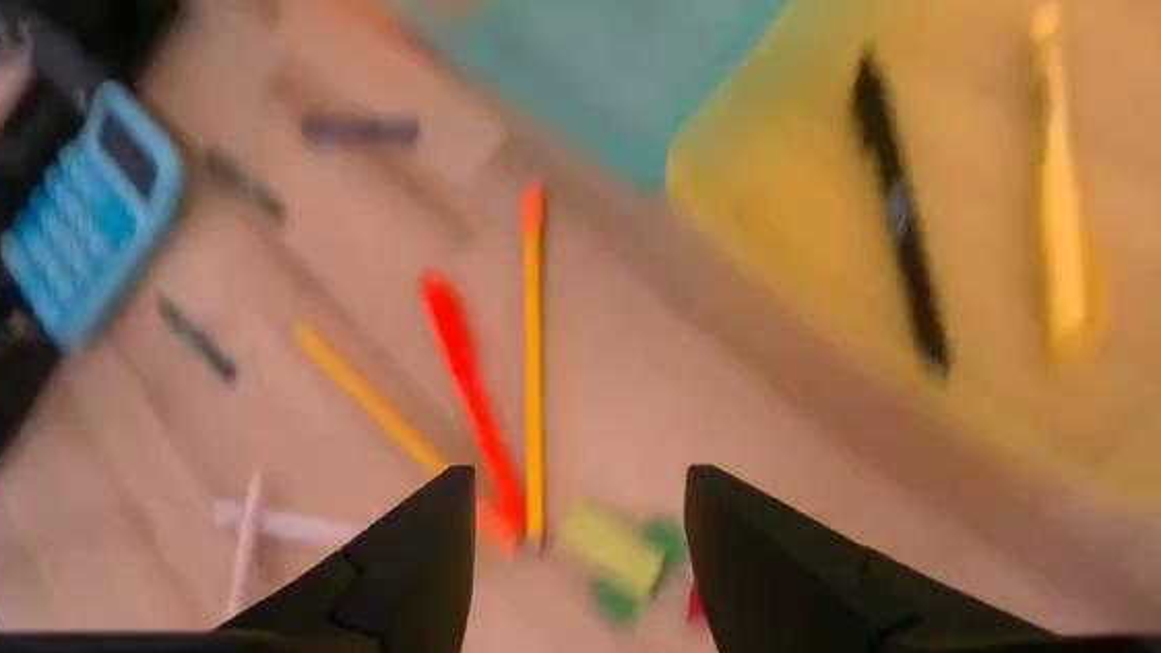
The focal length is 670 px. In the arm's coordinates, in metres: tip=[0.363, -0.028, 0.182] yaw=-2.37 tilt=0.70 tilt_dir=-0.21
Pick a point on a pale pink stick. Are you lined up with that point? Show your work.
Pale pink stick: at (250, 523)
Where the gripper would land if lowered straight down: (748, 504)
Gap right in the picture ≈ -0.266 m
Gap up in the picture ≈ -0.009 m
Picture right, in the arm's axes = (cos(yaw), sin(yaw)) = (cos(-2.37), sin(-2.37)) = (-0.717, -0.697)
Picture up, in the arm's axes = (-sin(yaw), cos(yaw)) = (0.697, -0.717)
Move = gap right * picture right + gap up * picture up = -0.266 * (-0.717, -0.697) + (-0.009) * (0.697, -0.717) = (0.184, 0.192) m
New position = tip + move = (0.363, -0.028) + (0.184, 0.192) = (0.547, 0.164) m
Distance to move = sqrt(0.184^2 + 0.192^2) = 0.266 m
Lined up (within 0.02 m)? 0.266 >= 0.02, so no
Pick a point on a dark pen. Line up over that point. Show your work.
Dark pen: at (874, 125)
Where the gripper would land if lowered straight down: (748, 504)
Gap right in the picture ≈ 0.061 m
Gap up in the picture ≈ 0.153 m
Picture right, in the arm's axes = (cos(yaw), sin(yaw)) = (cos(-2.37), sin(-2.37)) = (-0.717, -0.697)
Picture up, in the arm's axes = (-sin(yaw), cos(yaw)) = (0.697, -0.717)
Move = gap right * picture right + gap up * picture up = 0.061 * (-0.717, -0.697) + 0.153 * (0.697, -0.717) = (0.063, -0.152) m
New position = tip + move = (0.363, -0.028) + (0.063, -0.152) = (0.426, -0.180) m
Distance to move = sqrt(0.063^2 + (-0.152)^2) = 0.165 m
Lined up before moving (within 0.02 m)? 0.165 >= 0.02, so no
